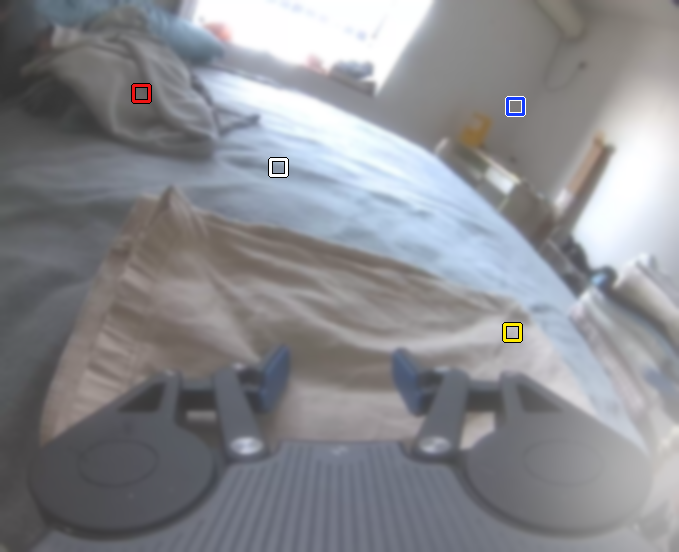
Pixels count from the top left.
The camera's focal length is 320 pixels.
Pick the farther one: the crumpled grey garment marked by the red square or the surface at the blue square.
surface at the blue square
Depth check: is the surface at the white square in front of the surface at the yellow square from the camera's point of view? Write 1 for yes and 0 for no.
0
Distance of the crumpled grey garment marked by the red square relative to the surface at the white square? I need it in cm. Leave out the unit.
24.4
